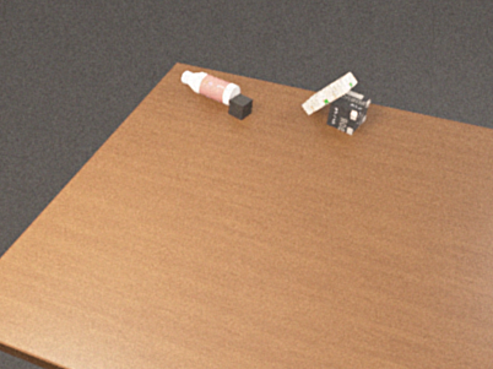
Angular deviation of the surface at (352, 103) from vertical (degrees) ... 89
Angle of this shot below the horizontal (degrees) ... 43
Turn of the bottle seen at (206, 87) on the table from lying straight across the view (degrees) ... 32
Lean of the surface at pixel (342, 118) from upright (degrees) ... 0
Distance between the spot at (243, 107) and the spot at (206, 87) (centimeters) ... 12
